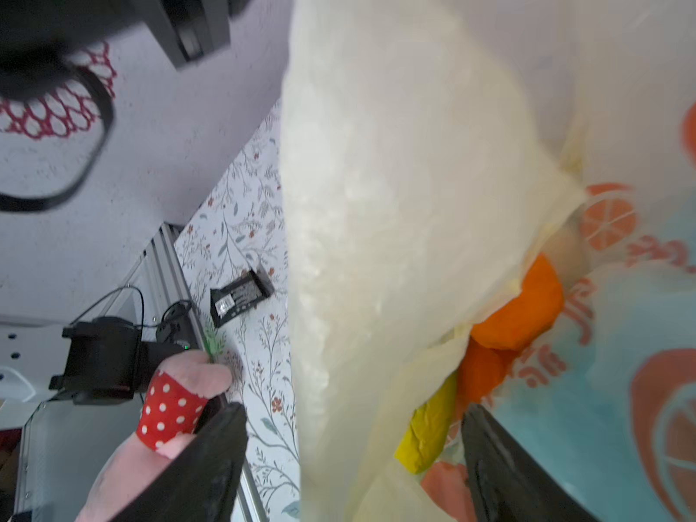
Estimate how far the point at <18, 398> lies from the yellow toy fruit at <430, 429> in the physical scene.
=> 14.1 inches.
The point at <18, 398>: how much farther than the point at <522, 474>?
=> 8.1 inches.
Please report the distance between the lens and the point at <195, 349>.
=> 17.6 inches.
